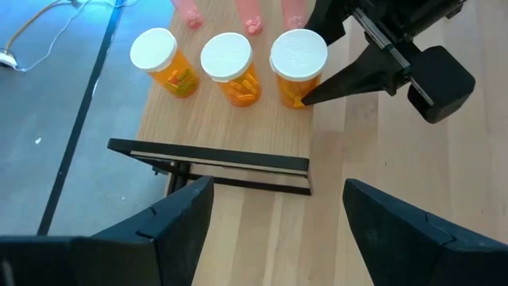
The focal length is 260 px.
To reach the yellowish bottle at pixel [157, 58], what x, y, z offset in centimeters should be added to the fingertip position? Axes are the camera's: x right, y down, z forward.
(-10.4, -10.2, 13.5)
